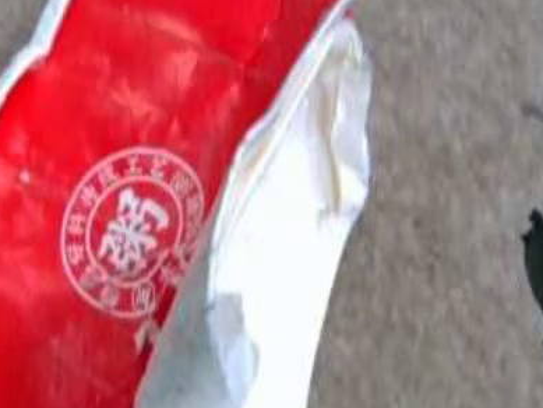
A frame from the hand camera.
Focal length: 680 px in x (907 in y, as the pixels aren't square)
In this image, is the spot at pixel x=74, y=201 over 130 mm away from the camera?
yes
quick q: the spot at pixel x=433, y=302 under 350 mm from the cam?
yes
How far off is the spot at pixel x=515, y=76 from the spot at pixel x=152, y=182? No need to be exact.
around 132 mm
Work out whether the spot at pixel x=133, y=380 or the spot at pixel x=180, y=98 is the more distant one.
the spot at pixel x=180, y=98
Give me the range from the camera to the spot at pixel x=515, y=76. No need to be exact.
around 242 mm
How far does the camera sit from the spot at pixel x=152, y=182? No need to be exact.
around 182 mm
Estimate how far from the lens the spot at pixel x=228, y=105 is. No need to be exact.
around 193 mm
